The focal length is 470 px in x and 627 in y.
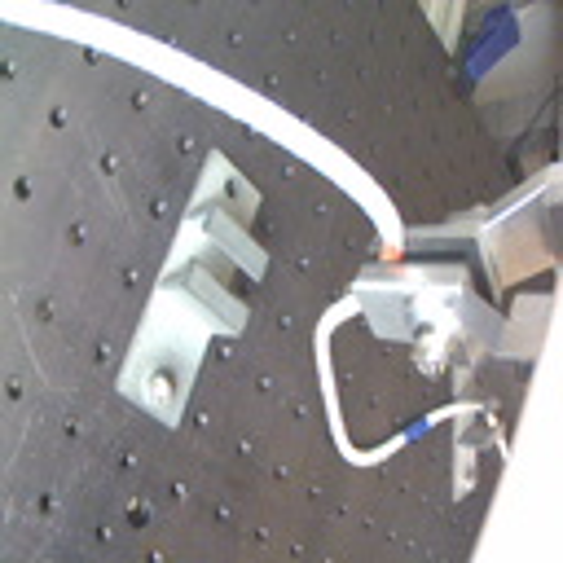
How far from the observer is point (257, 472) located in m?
0.211

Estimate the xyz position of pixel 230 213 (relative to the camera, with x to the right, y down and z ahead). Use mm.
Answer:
(-21, -23, 202)

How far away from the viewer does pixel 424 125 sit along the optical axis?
0.297 metres

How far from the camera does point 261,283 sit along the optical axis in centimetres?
21.5

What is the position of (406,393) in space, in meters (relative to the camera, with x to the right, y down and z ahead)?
(0.079, 0.050, 0.279)

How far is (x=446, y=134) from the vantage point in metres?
0.313

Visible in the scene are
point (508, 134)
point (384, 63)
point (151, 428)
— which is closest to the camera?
point (151, 428)

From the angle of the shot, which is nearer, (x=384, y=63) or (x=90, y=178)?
(x=90, y=178)

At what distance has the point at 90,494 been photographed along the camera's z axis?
0.164 m

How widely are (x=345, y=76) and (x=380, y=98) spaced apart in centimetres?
3.0

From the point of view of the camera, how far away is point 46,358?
6.16 inches

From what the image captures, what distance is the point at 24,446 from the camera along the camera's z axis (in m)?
0.150

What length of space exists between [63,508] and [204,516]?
0.204 feet

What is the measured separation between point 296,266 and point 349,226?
41 mm

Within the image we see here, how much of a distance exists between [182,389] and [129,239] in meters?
0.050

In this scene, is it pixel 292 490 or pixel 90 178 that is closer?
pixel 90 178

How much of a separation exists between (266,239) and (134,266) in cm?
6.5

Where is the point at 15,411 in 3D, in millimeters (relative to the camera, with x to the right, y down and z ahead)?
(-94, 34, 149)

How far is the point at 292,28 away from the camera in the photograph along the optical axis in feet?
0.752

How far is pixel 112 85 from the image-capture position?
6.81 inches

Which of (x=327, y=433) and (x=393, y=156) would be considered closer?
(x=327, y=433)

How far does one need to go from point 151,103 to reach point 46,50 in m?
0.046

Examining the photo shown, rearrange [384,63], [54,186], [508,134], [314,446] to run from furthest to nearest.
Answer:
[508,134]
[384,63]
[314,446]
[54,186]
